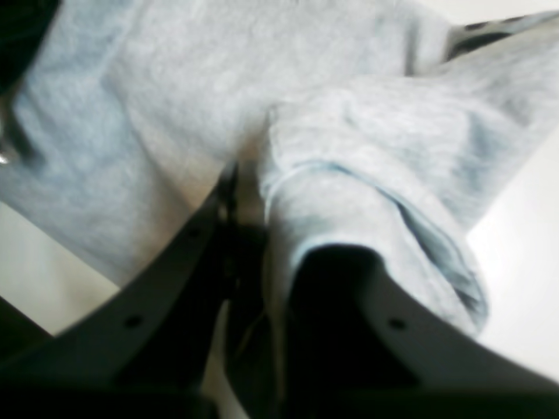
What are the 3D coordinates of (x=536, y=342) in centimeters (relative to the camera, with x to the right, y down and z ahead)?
(13.4, 6.9, 17.1)

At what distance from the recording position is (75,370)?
4.6 centimetres

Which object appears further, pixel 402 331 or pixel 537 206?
pixel 537 206

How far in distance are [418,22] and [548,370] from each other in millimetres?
187

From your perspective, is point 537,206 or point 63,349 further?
point 537,206

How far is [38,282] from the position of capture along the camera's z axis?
0.225m

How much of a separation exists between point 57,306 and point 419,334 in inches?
9.90

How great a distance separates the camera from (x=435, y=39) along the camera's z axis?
0.493 ft

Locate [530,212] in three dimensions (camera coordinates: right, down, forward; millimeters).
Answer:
(133, 2, 175)

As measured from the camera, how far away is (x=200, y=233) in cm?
8.6

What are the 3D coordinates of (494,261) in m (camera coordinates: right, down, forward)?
(0.115, 0.028, 0.176)

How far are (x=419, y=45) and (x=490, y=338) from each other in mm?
155

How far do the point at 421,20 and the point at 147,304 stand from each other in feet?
0.544

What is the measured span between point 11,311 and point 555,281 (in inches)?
13.73

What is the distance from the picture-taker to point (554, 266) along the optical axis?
17.1 cm

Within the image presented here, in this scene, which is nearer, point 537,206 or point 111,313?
point 111,313

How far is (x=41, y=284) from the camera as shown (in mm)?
224

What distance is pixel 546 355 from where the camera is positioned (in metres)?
0.170

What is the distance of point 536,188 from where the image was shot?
17.5 centimetres

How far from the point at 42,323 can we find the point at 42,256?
48 millimetres

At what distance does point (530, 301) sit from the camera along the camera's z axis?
0.566 ft
